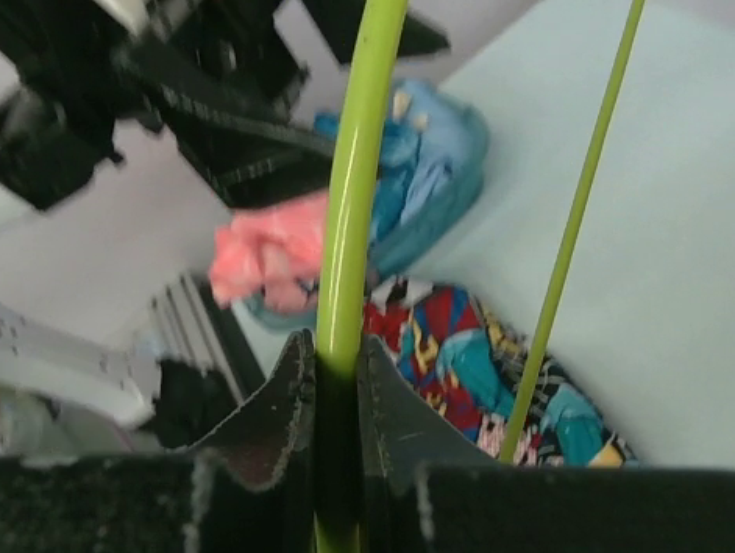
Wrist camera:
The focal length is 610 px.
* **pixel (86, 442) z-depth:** 0.870 meters
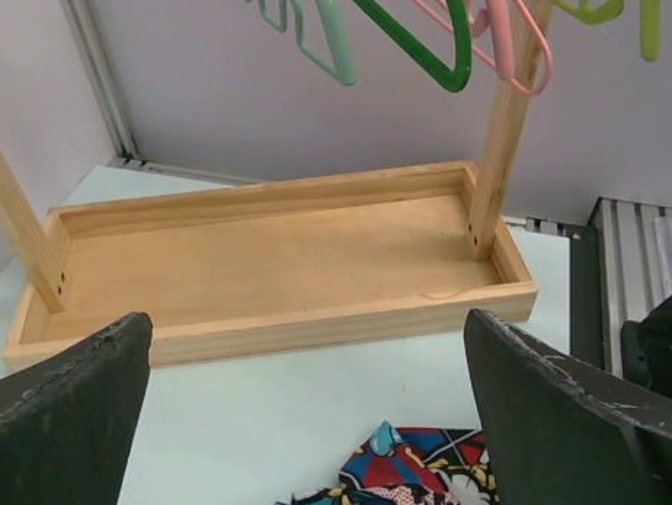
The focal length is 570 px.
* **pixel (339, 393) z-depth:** 0.587 meters
